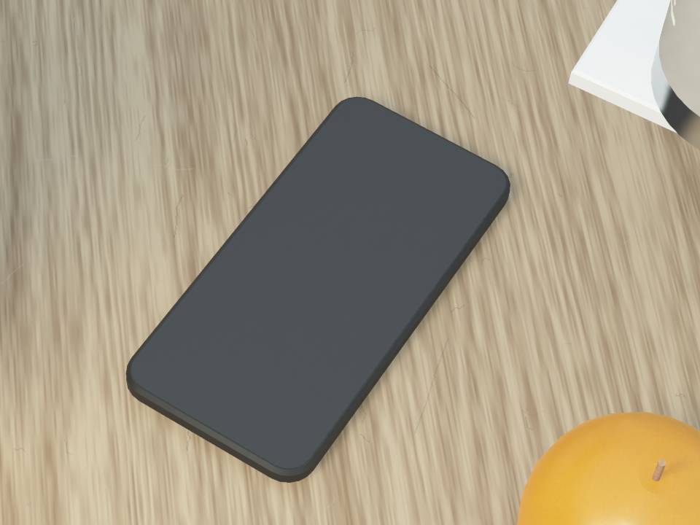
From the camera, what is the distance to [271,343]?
0.763 m

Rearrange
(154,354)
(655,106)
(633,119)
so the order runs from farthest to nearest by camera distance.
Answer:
(633,119) → (154,354) → (655,106)

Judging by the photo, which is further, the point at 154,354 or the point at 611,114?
the point at 611,114

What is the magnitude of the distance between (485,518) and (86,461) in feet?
0.464

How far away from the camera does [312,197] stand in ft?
2.625

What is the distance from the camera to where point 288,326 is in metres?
0.767

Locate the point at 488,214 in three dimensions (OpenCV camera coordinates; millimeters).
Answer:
(53, -18, 802)

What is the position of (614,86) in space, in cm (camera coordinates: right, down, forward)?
(8.9, -6.0, 71.3)

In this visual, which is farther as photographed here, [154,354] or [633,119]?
[633,119]

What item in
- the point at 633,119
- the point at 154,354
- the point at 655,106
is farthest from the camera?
the point at 633,119

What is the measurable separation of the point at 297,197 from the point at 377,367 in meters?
0.080

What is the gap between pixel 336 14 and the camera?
0.862 meters

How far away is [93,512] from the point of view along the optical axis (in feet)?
2.393

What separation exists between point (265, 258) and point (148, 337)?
55mm

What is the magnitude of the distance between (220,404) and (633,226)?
0.591ft

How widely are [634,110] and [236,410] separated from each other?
0.174 metres

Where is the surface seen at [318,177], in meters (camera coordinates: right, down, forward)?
(-0.012, -0.032, 0.806)

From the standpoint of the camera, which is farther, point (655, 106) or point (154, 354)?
point (154, 354)

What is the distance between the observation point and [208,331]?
76.4 centimetres

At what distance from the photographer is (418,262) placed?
78.7cm

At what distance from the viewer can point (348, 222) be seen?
79.5 cm

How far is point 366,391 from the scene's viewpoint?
0.756 metres

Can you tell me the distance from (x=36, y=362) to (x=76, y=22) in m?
0.160
